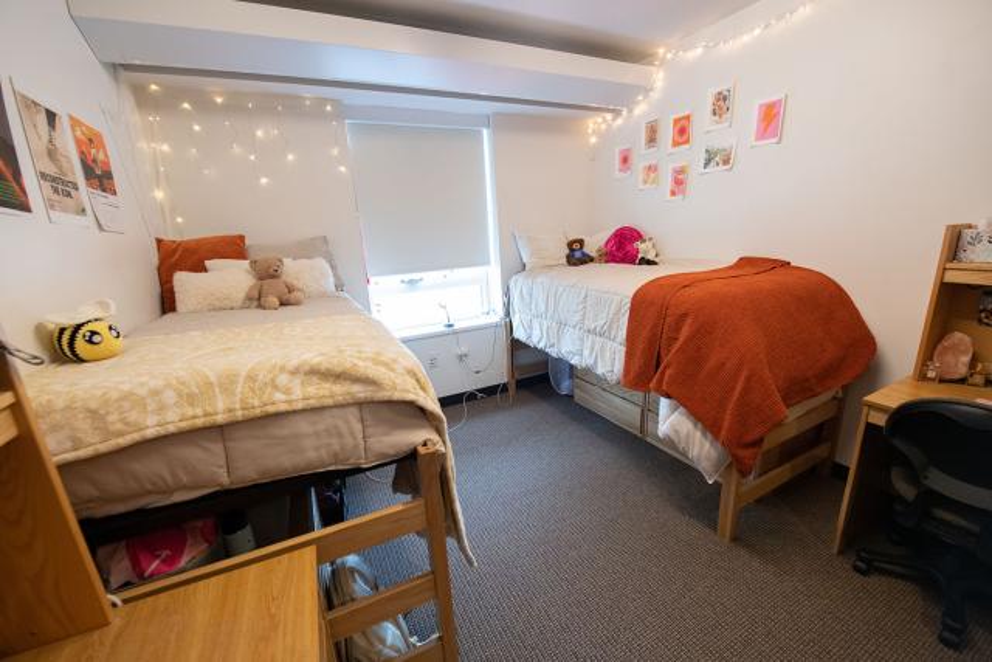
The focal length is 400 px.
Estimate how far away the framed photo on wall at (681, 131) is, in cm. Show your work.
Opposite edges: (682, 114), (680, 148)
Actual span ≈ 21.8 cm
Span in pixels = √((682 − 680)² + (148 − 114)²) = 34 px
Distance from the camera = focal length × actual span ÷ span in pixels = 400 × 21.8 ÷ 34 = 256.5 cm
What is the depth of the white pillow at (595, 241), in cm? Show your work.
Opposite edges: (569, 237), (615, 228)
Actual span ≈ 36.8 cm
Span in pixels = √((615 − 569)² + (237 − 228)²) = 47 px
Distance from the camera = focal length × actual span ÷ span in pixels = 400 × 36.8 ÷ 47 = 313.2 cm
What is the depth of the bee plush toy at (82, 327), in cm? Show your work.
Opposite edges: (50, 349), (119, 326)
Actual span ≈ 18.8 cm
Span in pixels = √((119 − 50)² + (349 − 326)²) = 73 px
Distance from the camera = focal length × actual span ÷ span in pixels = 400 × 18.8 ÷ 73 = 103.0 cm
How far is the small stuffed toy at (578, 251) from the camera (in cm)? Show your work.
Opposite edges: (565, 257), (594, 257)
Actual span ≈ 22.4 cm
Span in pixels = 594 − 565 = 29 px
Distance from the camera = focal length × actual span ÷ span in pixels = 400 × 22.4 ÷ 29 = 309.0 cm
